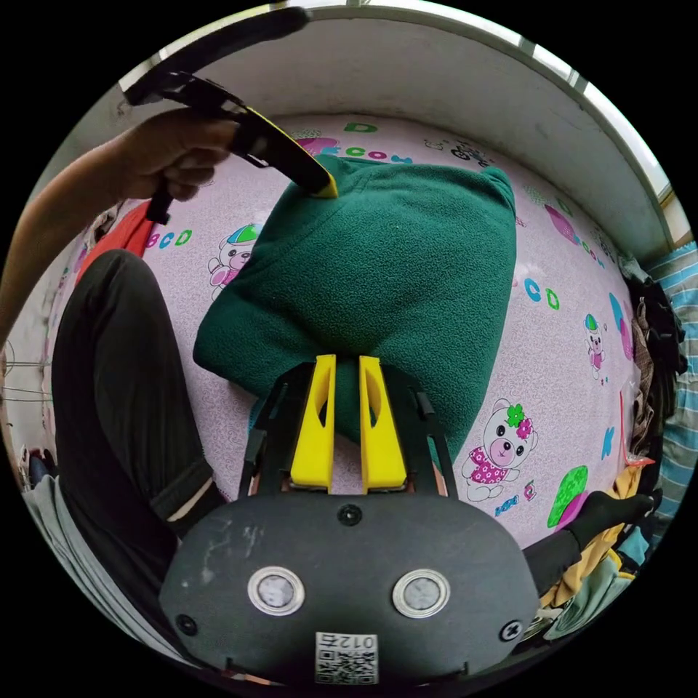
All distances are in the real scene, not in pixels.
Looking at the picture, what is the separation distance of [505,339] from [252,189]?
1.668 ft

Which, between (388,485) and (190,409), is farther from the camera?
(190,409)

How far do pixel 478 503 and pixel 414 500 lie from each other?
0.27 meters

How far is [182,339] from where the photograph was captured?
23.6 cm

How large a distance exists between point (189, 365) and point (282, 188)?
13.38 inches

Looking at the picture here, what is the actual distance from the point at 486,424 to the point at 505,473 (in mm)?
87

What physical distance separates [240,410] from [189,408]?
0.07 metres

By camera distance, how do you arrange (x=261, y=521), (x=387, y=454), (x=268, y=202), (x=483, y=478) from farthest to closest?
(x=268, y=202)
(x=483, y=478)
(x=387, y=454)
(x=261, y=521)

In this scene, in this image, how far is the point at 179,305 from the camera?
0.24m

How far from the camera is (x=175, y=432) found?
16.0 centimetres

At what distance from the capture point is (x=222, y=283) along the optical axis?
0.820 ft

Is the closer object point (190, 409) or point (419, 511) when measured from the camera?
point (419, 511)

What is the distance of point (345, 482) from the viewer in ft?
0.68

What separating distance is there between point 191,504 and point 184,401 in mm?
120

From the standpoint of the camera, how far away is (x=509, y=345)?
0.761 ft

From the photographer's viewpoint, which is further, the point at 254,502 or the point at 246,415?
the point at 246,415

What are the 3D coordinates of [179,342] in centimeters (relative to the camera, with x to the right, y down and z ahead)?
(-24.7, -2.1, 23.5)

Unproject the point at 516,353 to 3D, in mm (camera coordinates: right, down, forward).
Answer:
(239, -4, 230)

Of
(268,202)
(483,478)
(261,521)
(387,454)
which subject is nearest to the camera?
(261,521)

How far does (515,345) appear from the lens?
23.2cm

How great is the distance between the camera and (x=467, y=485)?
0.20m

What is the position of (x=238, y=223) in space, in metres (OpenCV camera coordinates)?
(-0.186, -0.224, 0.271)

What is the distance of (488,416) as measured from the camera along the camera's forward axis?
217 millimetres
